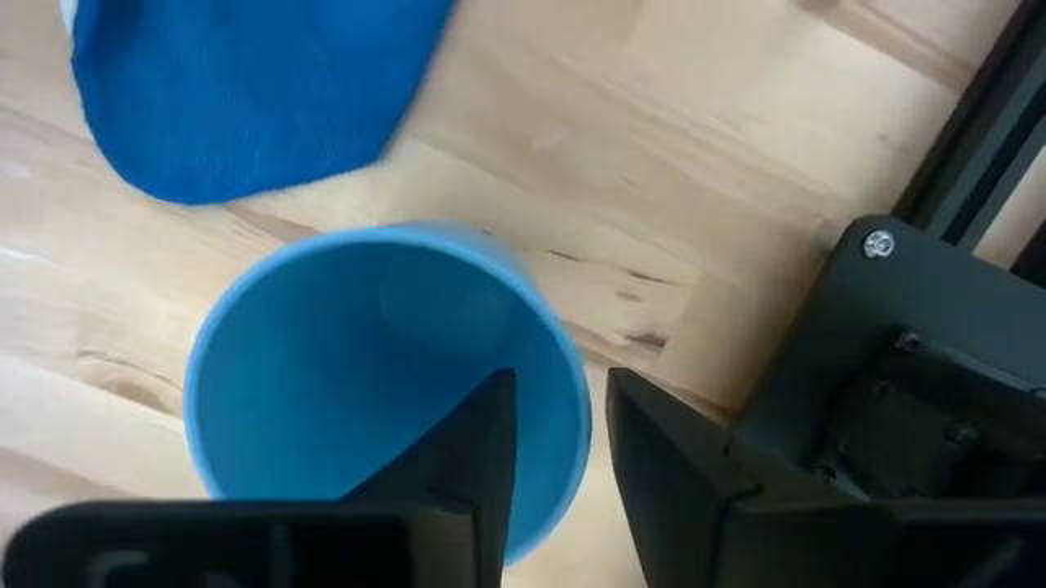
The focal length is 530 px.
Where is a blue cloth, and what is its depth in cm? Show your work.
Position in the image: (249, 92)
Endpoints: (82, 102), (409, 102)
Size in the image = 409 − 82 = 327 px
Physical size ≈ 10.7 cm
Depth = focal length × physical size ÷ size in the image = 530 × 10.7 ÷ 327 = 17.3 cm
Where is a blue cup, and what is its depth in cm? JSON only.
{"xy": [353, 335], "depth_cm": 16.8}
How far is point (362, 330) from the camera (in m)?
0.175
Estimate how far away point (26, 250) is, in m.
0.190
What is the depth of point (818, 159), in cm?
19.1
